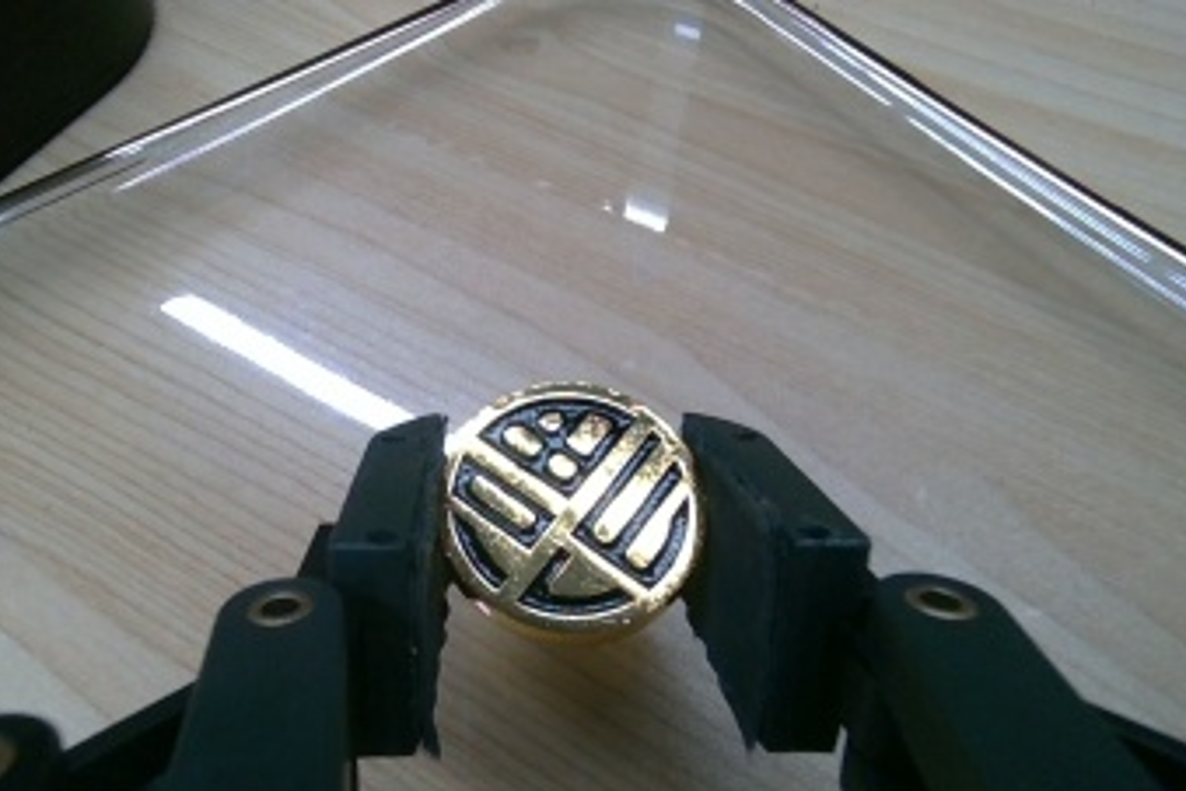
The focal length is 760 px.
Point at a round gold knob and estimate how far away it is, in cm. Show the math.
Location: (572, 481)
Edge pixels: (573, 386), (573, 638)
Apparent size = 638 - 386 = 252 px
True size: about 3.1 cm
Depth = focal length * true size / apparent size = 760 * 3.1 / 252 = 9.3 cm
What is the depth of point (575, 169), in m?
0.17
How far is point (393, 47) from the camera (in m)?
0.20
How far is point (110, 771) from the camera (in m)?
0.06
